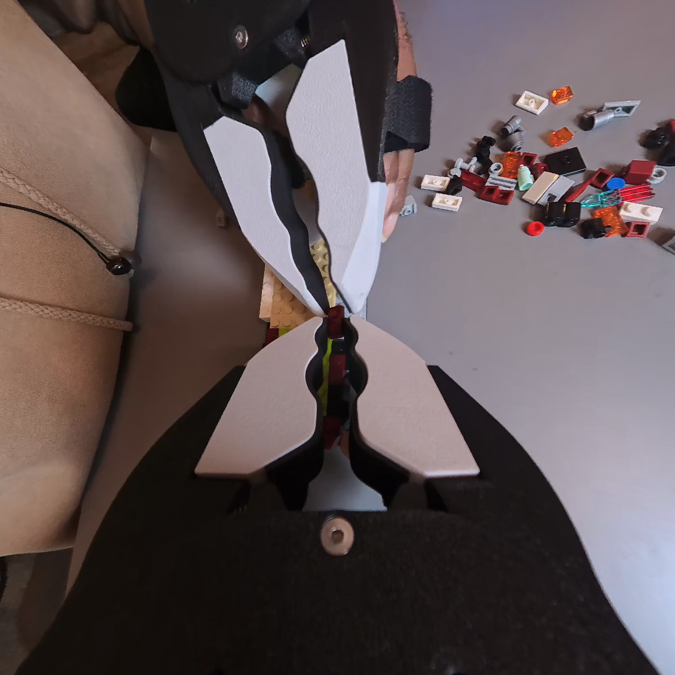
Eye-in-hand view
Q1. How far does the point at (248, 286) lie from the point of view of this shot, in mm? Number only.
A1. 209

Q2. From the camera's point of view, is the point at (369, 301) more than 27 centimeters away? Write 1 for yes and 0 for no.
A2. 0

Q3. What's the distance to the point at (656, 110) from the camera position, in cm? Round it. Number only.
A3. 16

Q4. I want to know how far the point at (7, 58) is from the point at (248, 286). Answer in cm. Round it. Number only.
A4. 19

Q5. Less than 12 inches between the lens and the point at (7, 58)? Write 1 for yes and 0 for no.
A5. 1

